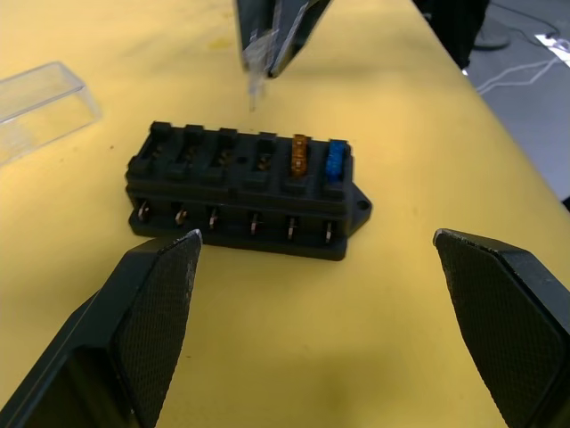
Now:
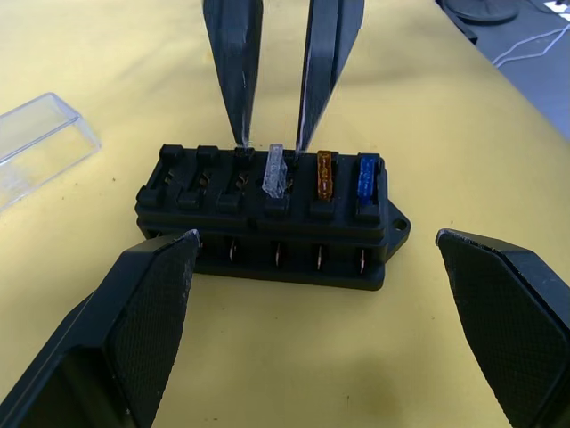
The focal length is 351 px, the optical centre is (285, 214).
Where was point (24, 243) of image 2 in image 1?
[22, 196]
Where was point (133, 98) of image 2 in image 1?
[135, 76]
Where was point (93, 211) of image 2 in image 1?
[89, 173]
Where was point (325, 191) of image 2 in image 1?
[298, 168]
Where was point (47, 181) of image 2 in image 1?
[48, 142]
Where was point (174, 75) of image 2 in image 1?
[175, 59]
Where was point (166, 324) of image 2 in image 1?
on the gripper
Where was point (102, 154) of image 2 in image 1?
[102, 123]
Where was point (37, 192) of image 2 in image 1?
[38, 151]
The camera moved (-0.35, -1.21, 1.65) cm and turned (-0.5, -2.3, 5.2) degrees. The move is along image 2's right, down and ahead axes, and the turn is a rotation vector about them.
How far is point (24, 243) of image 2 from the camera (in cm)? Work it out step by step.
Match in image 1: (22, 196)
Lens distortion: small
Without the rotation = (22, 196) rotated by (0.5, 2.3, -5.2) degrees = (43, 216)
Disparity in y = 216 - 243 = -27 px
Pixels from centre = 216 - 214 = 2 px
Depth = (focal length * move down - pixels from centre * move ahead) / disparity = (351 * (-1.21) - 2 * 1.65) / (-27) = (-424.71 - 3.3) / (-27) = -428.01 / (-27) = 15.9 cm
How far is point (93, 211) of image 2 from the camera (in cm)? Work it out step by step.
Match in image 1: (89, 173)
Lens distortion: small
Without the rotation = (89, 173) rotated by (0.5, 2.3, -5.2) degrees = (104, 188)
Disparity in y = 188 - 211 = -23 px
Pixels from centre = 188 - 214 = -26 px
Depth = (focal length * move down - pixels from centre * move ahead) / disparity = (351 * (-1.21) - (-26) * 1.65) / (-23) = (-424.71 - (-42.9)) / (-23) = -381.81 / (-23) = 16.6 cm
